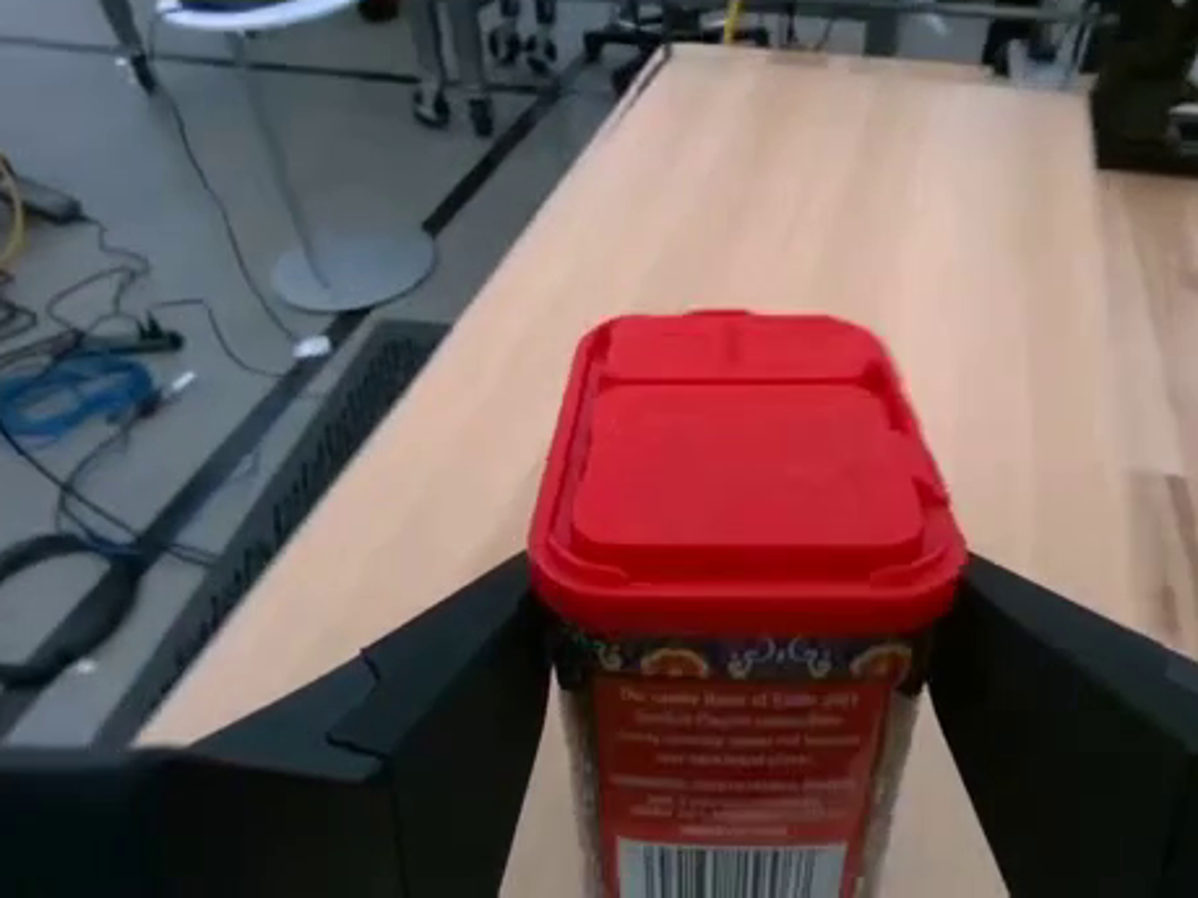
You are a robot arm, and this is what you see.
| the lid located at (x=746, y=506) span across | 4.1 centimetres. |
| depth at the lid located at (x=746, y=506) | 8.3 centimetres. |
